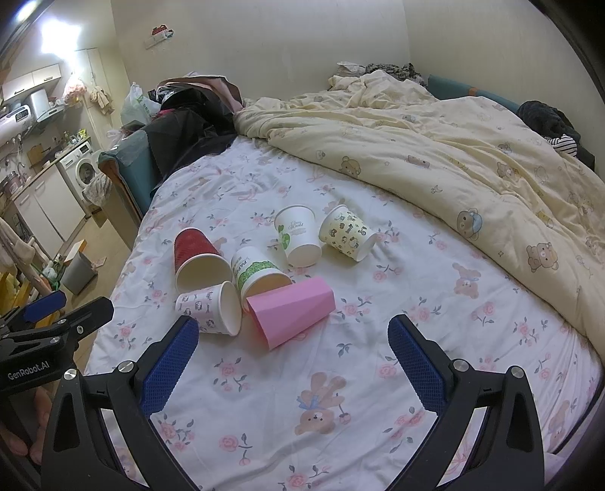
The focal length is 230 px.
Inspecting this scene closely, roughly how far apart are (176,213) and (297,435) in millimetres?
516

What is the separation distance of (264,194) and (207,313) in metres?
0.34

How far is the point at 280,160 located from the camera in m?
0.64

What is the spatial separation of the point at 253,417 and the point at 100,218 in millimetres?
1158

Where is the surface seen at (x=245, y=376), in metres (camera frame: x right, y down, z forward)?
(-0.058, 0.152, 0.249)

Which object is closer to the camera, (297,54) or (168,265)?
(168,265)

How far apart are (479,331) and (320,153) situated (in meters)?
0.51

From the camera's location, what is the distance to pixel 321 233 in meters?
0.36

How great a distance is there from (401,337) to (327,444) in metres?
0.17

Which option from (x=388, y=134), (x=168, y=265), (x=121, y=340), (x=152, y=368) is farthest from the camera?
(x=388, y=134)

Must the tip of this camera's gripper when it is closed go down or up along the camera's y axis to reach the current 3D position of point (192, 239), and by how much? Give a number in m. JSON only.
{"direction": "up", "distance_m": 0.055}

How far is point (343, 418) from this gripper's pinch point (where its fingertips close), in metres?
0.16

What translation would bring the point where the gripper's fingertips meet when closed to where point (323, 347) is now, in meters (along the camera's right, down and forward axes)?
(0.036, 0.080, 0.133)

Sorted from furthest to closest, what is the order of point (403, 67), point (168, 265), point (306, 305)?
point (403, 67)
point (168, 265)
point (306, 305)

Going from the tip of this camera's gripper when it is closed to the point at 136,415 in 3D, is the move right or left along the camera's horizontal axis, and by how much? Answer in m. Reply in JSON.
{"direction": "left", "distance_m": 0.047}

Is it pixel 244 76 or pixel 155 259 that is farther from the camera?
pixel 244 76

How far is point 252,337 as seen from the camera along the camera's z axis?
287 mm

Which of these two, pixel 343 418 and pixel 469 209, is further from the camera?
pixel 469 209

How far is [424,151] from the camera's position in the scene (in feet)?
1.43

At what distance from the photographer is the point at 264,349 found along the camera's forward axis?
0.27 meters

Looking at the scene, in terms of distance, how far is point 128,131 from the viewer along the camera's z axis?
2.264ft

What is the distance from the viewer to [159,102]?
3.156ft

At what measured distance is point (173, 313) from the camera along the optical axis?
0.32m

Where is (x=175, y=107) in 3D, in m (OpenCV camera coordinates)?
(-0.588, -0.721, 0.889)

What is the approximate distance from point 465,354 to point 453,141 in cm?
55.8

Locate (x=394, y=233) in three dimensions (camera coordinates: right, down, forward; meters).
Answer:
(0.171, -0.030, 0.367)

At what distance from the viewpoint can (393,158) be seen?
427mm
